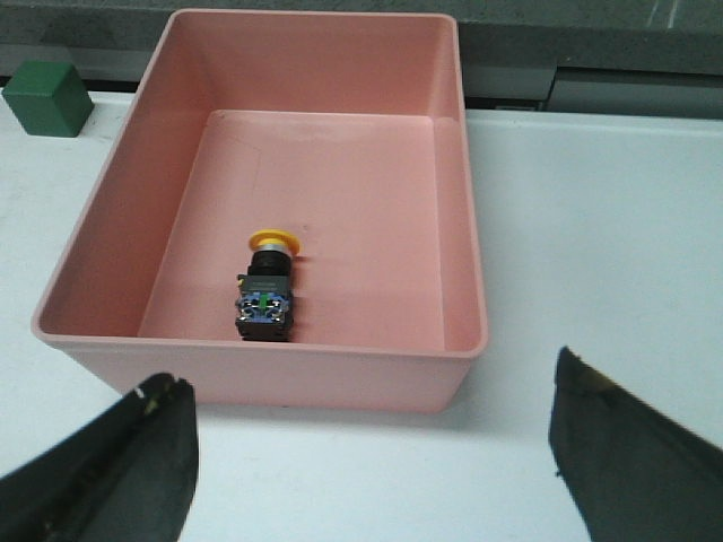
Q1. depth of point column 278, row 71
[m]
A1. I'd say 0.509 m.

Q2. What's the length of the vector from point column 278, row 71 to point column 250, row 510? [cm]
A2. 36.5 cm

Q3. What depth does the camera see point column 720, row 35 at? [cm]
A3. I'd estimate 46.6 cm.

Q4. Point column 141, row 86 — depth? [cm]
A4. 41.2 cm, roughly.

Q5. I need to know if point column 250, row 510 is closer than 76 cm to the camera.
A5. Yes

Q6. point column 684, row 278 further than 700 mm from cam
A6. No

